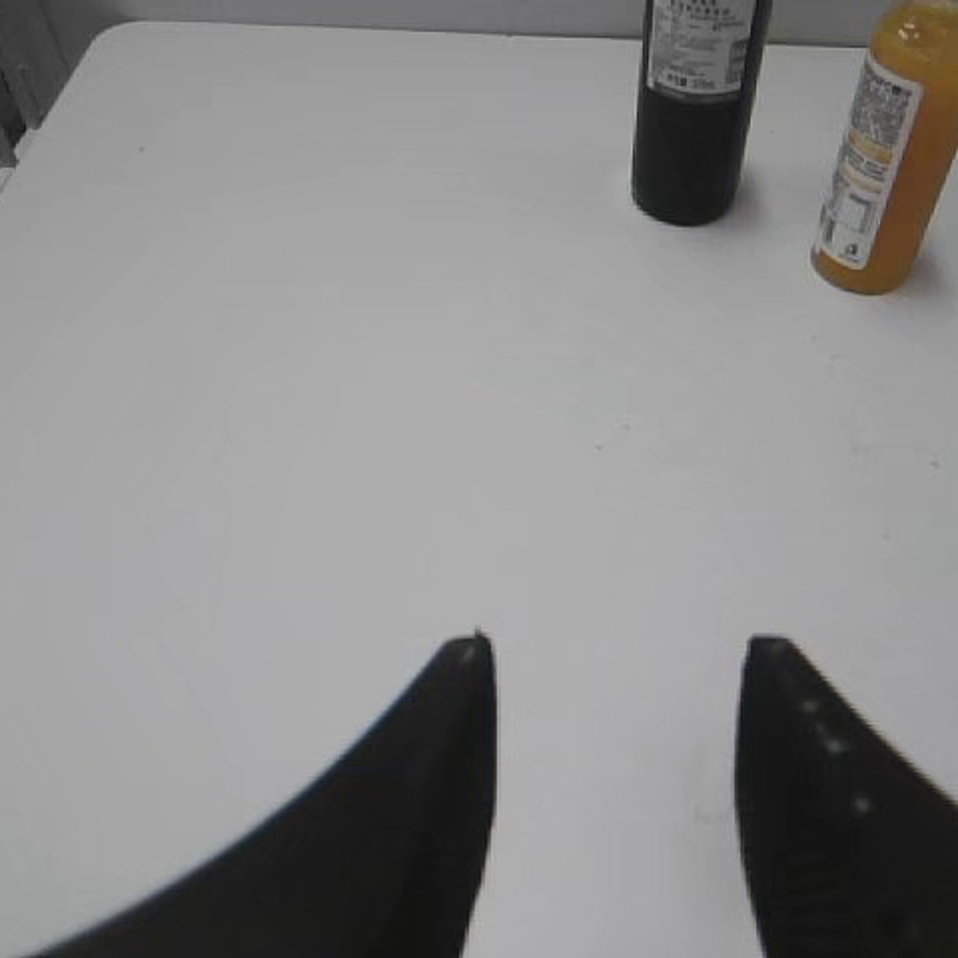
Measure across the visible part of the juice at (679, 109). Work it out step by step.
Physical size ≈ 5.8 cm
Endpoints: (637, 105), (750, 116)
Size in the image = √((750 − 637)² + (116 − 105)²) = 114 px
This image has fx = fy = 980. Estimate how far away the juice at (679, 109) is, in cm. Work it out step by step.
Distance from the camera = focal length × physical size / size in the image = 980 × 5.8 / 114 = 49.9 cm
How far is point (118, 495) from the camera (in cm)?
41.1
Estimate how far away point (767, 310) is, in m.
0.51
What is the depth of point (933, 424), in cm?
46.4
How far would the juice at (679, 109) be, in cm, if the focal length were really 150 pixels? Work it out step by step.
Distance from the camera = focal length × physical size / size in the image = 150 × 5.8 / 114 = 7.6 cm
